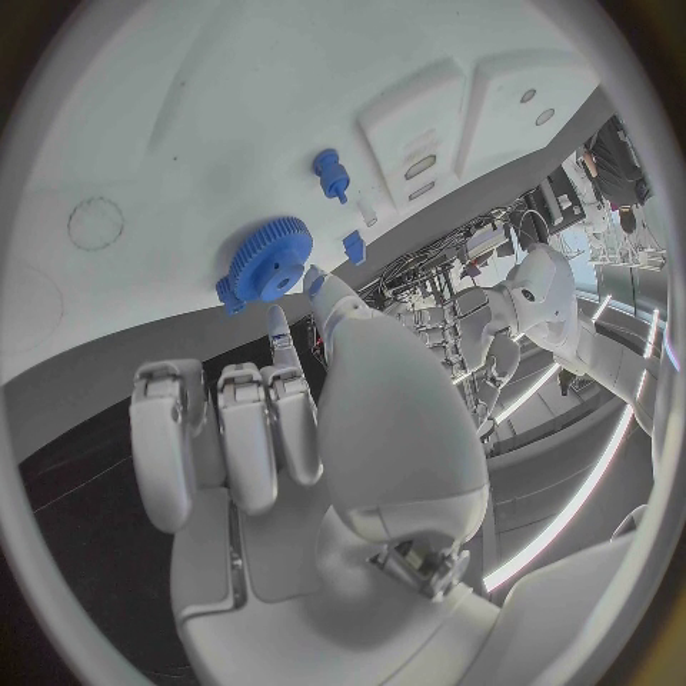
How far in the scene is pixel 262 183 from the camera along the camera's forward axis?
73 millimetres

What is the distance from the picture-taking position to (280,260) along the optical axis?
0.109 meters

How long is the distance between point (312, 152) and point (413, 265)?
1.842 feet

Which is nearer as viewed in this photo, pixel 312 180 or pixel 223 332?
pixel 312 180

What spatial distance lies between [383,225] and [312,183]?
127mm

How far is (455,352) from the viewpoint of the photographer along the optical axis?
233mm

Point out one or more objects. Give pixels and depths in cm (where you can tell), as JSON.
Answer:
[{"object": "board", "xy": [215, 116]}, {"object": "small blue peg", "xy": [330, 176], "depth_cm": 7.6}, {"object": "gear", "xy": [265, 259], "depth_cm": 10.8}]

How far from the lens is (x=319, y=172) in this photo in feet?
0.261

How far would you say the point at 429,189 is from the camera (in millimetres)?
134

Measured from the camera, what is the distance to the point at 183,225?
64 mm

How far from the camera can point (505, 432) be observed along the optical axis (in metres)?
2.584

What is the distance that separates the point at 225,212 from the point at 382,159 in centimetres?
8.2

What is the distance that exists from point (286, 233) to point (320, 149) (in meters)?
0.044

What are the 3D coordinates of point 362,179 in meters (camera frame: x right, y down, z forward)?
(0.016, -0.082, 0.104)

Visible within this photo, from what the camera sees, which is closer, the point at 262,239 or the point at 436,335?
the point at 262,239

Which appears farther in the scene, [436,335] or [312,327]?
[312,327]

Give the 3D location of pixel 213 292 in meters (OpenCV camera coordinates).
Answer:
(-0.098, -0.032, 0.133)

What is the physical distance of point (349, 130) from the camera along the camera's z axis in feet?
0.216
